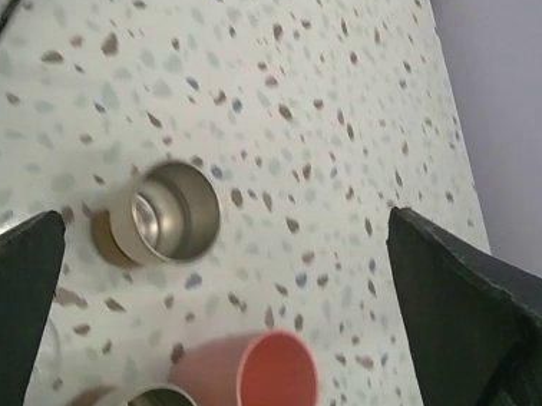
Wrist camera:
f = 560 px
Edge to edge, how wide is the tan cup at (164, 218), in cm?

9.8 centimetres.

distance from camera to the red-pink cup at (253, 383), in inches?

17.4 inches.

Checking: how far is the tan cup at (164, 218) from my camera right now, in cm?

47.0 centimetres.

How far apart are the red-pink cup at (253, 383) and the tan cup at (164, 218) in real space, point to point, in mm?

149 millimetres.

